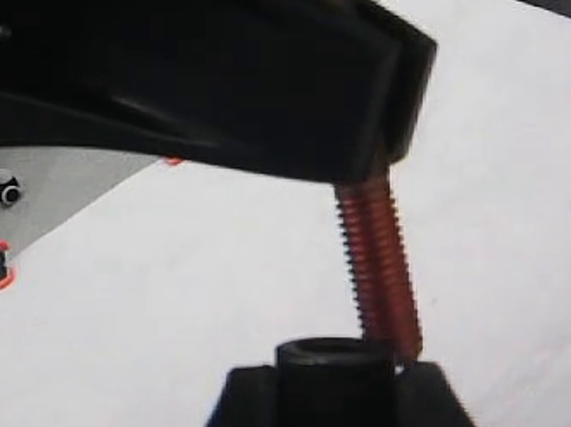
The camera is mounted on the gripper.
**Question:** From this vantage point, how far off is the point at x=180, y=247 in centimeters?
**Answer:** approximately 62.2 cm

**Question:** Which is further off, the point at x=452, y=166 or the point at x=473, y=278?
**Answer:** the point at x=452, y=166

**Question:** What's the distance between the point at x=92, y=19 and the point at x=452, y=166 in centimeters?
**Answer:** approximately 46.4 cm

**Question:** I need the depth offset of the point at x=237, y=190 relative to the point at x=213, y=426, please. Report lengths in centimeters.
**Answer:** approximately 53.8 cm

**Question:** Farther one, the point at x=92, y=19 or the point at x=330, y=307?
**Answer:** the point at x=330, y=307

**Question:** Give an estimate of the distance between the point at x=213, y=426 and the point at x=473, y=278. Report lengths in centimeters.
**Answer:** approximately 40.6 cm

